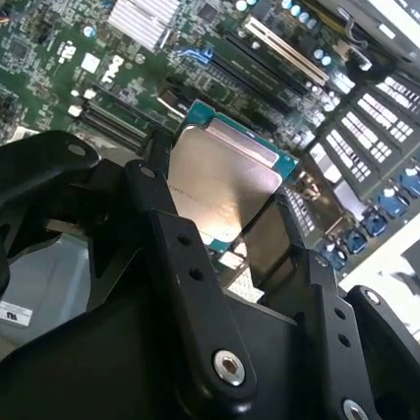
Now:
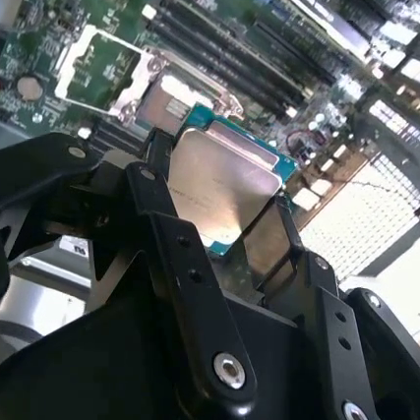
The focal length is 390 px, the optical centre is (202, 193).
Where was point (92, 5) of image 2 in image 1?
[29, 102]
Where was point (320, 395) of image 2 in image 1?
on the gripper
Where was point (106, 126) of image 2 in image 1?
hidden
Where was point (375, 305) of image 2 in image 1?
on the gripper
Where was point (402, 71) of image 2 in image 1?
[311, 152]
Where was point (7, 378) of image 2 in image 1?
on the gripper
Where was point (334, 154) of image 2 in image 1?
hidden
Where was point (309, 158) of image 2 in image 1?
hidden
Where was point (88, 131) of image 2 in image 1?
hidden
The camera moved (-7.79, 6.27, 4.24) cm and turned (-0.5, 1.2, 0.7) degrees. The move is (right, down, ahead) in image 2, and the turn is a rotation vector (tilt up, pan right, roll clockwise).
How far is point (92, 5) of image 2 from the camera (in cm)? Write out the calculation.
Match in image 1: (29, 102)
Lens distortion: small
Without the rotation = (29, 102) rotated by (0.5, -1.2, -0.7) degrees = (18, 100)
Shift in y = 100 - 5 = 95 px
Pixels from centre = 100 - 193 = -93 px
Depth = (focal length * move down - pixels from centre * move ahead) / shift = (390 * 6.27 - (-93) * 4.24) / 95 = (2445.3 - (-394.32)) / 95 = 2839.62 / 95 = 29.9 cm
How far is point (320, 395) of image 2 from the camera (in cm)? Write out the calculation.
Match in image 1: it moves with the camera, so can't triangulate
Estimated depth ~ 7.2 cm
